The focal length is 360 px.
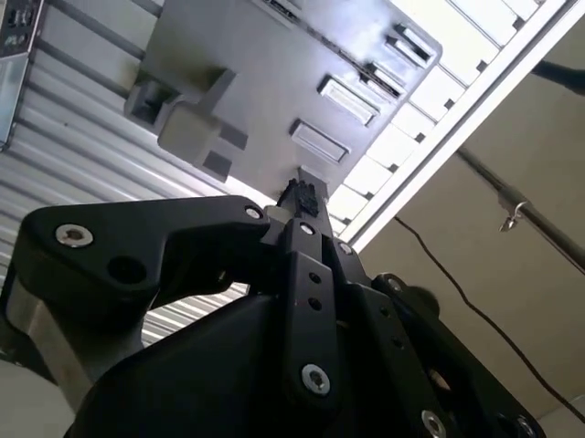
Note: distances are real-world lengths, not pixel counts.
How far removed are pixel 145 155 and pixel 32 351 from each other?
0.314m

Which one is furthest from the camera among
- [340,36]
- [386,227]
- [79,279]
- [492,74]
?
[386,227]

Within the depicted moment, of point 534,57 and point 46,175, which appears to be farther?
point 46,175

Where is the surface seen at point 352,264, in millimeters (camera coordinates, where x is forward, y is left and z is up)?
(117, -20, -15)

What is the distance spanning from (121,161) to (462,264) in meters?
1.442

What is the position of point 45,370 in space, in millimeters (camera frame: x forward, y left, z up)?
(75, 52, -32)

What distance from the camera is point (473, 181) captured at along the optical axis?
1.261m

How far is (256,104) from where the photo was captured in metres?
0.329

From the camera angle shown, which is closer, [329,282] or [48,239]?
[48,239]

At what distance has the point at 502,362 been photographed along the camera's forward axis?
1.876 meters

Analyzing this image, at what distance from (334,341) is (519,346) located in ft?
7.085

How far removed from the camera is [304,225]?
12.3 centimetres

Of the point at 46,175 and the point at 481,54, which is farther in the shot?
the point at 46,175

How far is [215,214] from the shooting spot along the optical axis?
3.91 inches

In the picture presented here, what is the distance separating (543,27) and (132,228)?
38.0cm

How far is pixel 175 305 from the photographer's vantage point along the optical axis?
1.551ft

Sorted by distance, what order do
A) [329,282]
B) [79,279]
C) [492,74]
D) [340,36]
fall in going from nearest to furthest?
[79,279] → [329,282] → [340,36] → [492,74]

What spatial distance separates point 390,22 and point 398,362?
29.6cm

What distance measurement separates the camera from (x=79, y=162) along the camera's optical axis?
0.364 metres

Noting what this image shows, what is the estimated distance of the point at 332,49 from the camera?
304 millimetres

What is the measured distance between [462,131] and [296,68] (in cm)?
17.4

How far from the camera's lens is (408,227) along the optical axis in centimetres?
134.7

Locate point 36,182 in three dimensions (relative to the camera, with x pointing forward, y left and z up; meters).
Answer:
(0.375, 0.267, 0.037)
